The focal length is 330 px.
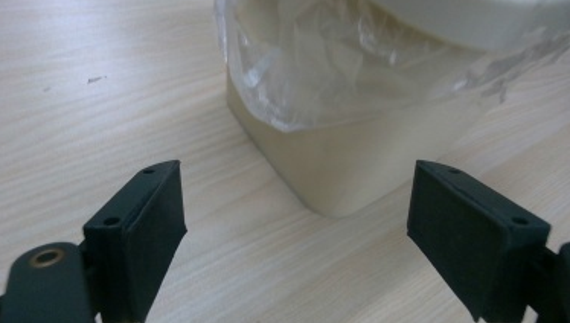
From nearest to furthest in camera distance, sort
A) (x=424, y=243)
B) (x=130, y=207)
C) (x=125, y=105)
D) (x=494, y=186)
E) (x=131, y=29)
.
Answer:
(x=130, y=207) → (x=424, y=243) → (x=125, y=105) → (x=494, y=186) → (x=131, y=29)

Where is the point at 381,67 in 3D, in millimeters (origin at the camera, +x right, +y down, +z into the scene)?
(34, -33, 117)

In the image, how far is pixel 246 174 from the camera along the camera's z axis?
8.88 inches

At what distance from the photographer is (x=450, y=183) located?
0.084 metres

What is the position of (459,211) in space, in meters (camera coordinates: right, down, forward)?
(0.041, 0.012, 0.079)

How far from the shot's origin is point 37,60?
0.812 feet

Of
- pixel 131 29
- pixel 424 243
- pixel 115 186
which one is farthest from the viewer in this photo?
pixel 131 29

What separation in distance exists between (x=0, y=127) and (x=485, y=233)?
0.883 ft

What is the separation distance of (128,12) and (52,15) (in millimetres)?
63

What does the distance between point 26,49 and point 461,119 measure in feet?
1.052

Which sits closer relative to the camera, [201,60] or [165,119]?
[165,119]

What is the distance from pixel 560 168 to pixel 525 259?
11.58 inches

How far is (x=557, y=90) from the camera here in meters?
0.368

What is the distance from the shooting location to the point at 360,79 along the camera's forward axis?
0.409 ft

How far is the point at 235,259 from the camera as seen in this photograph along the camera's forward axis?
19.0 centimetres

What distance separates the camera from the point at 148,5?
318 mm

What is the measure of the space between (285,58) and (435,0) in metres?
0.068

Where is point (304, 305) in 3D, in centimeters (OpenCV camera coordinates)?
(1.0, 8.0, 18.3)

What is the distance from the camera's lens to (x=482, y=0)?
3.69 inches

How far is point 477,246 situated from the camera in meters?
0.074

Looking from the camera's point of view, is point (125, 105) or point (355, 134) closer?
point (355, 134)

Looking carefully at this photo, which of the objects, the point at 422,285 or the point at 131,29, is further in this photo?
the point at 131,29
